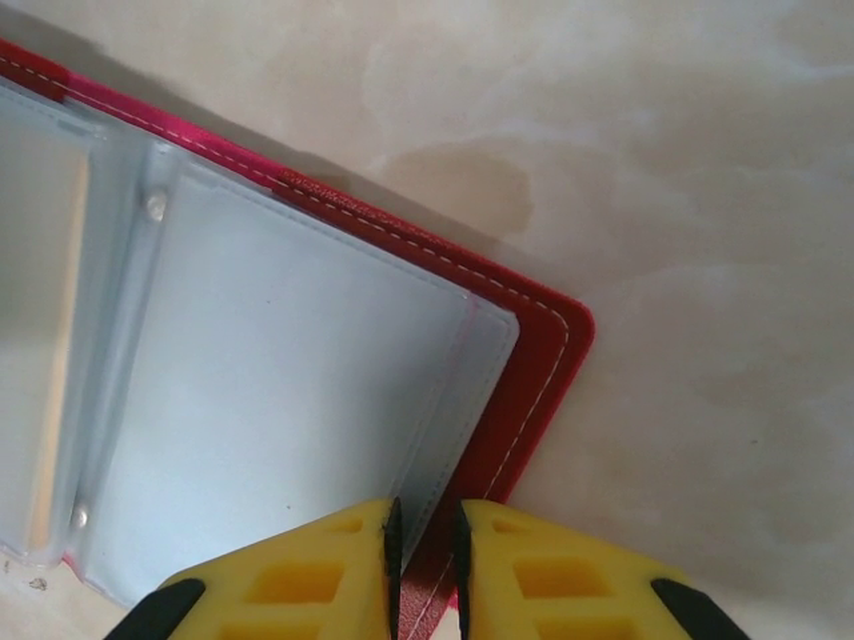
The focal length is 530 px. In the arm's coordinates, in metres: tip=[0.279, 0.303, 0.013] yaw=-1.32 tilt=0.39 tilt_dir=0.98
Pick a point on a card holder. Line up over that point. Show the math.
Card holder: at (541, 374)
Where the gripper would land: (430, 523)
Error right in the picture ≈ 0.018 m
Error up in the picture ≈ 0.029 m
Picture right, in the arm's axes = (cos(yaw), sin(yaw)) = (cos(-1.32), sin(-1.32)) = (0.248, -0.969)
Picture up, in the arm's axes = (-sin(yaw), cos(yaw)) = (0.969, 0.248)
Move = error right * picture right + error up * picture up = 0.018 * (0.248, -0.969) + 0.029 * (0.969, 0.248) = (0.033, -0.010) m
Goal = tip + move = (0.279, 0.303) + (0.033, -0.010) = (0.312, 0.293) m
Length of the move = sqrt(0.033^2 + (-0.010)^2) = 0.034 m
Lined up already (within 0.02 m)? 0.034 >= 0.02, so no
